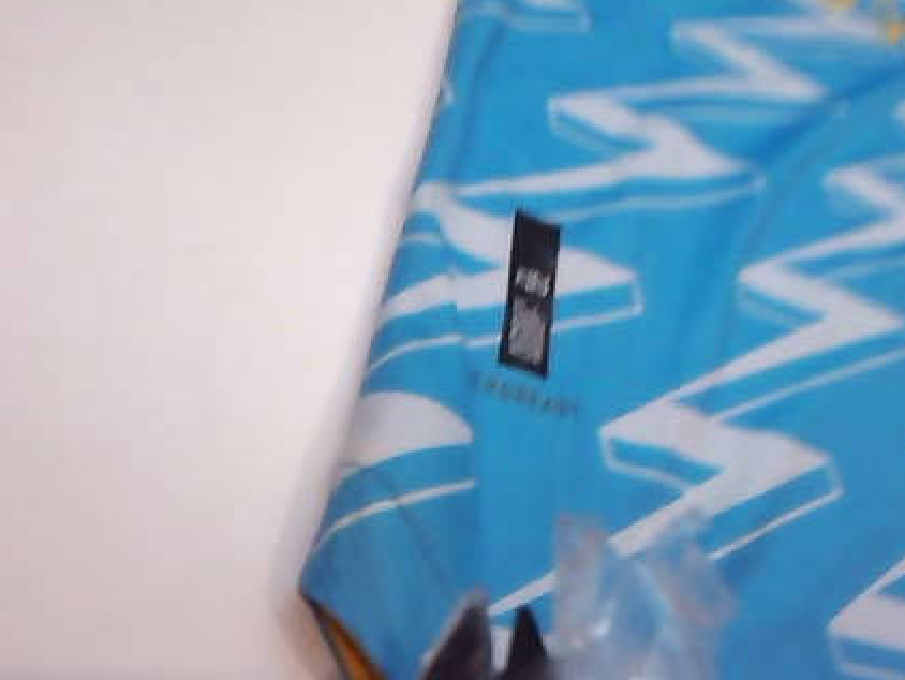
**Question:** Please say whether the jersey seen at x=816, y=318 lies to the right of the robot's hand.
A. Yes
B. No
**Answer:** A. Yes

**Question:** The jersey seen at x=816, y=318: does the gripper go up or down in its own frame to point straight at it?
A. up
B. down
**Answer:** B. down

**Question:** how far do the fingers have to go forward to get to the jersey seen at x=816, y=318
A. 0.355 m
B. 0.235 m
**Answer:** B. 0.235 m

